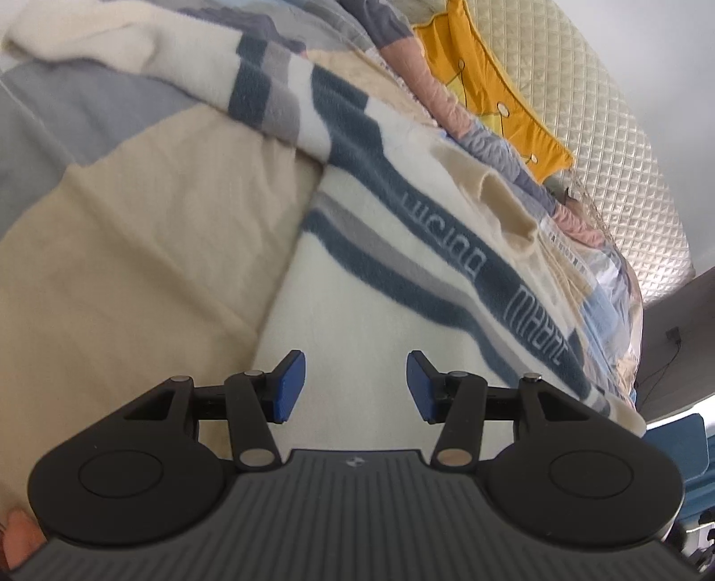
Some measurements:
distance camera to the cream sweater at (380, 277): 28 cm
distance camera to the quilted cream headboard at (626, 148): 85 cm
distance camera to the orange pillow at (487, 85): 79 cm
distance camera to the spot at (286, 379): 11 cm
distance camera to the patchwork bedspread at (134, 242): 17 cm
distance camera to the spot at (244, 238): 23 cm
